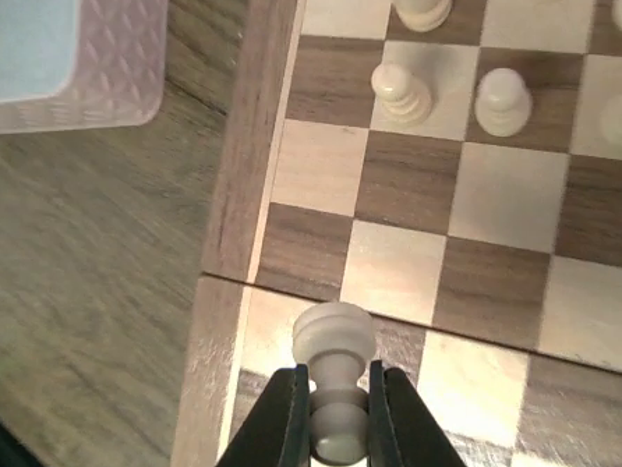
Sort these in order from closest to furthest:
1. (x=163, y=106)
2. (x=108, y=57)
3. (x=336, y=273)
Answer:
(x=336, y=273) → (x=108, y=57) → (x=163, y=106)

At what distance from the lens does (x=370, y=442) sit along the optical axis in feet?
0.275

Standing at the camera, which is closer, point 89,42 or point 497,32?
point 497,32

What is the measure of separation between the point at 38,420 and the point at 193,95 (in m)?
0.168

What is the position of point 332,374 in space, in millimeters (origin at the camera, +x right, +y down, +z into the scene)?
(4, 25, 99)

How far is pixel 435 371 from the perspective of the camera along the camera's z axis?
6.61 inches

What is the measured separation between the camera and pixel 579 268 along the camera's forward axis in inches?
6.02

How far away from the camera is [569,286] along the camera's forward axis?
0.504 feet

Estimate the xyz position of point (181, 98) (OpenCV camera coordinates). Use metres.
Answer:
(-0.056, -0.058, 0.234)

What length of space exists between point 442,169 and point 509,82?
3.9cm

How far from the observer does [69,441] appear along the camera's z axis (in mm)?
255

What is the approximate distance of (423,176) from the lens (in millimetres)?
170

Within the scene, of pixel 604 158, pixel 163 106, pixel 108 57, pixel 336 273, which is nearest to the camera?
pixel 604 158

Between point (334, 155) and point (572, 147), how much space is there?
7.3 cm

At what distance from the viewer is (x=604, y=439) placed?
0.151 m

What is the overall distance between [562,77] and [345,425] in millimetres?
123

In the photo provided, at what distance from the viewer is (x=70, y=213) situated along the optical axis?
0.839ft

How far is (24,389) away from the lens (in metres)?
0.265

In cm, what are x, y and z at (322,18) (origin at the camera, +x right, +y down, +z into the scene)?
(0.4, -7.4, 18.3)

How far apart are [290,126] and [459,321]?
8.5cm

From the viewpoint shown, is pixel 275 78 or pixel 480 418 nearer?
pixel 480 418

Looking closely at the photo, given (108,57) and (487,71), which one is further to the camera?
(108,57)

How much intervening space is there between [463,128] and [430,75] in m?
0.020
